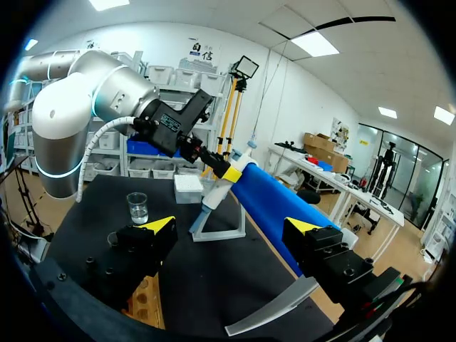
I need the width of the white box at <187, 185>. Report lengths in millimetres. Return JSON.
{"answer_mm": 109}
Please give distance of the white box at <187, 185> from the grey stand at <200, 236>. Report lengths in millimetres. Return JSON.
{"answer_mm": 227}
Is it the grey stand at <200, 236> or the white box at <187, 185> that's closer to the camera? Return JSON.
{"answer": "grey stand"}
